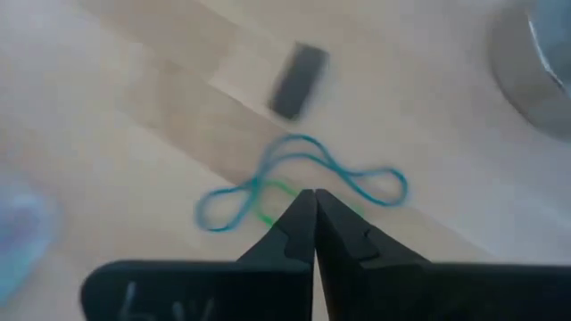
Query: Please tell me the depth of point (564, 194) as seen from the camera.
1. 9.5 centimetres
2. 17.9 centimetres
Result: 2
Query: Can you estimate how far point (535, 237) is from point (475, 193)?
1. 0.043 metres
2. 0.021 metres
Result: 1
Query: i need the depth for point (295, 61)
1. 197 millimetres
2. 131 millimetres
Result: 1
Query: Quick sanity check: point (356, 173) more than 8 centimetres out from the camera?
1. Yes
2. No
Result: 1
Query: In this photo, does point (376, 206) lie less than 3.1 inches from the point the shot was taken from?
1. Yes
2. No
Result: 2
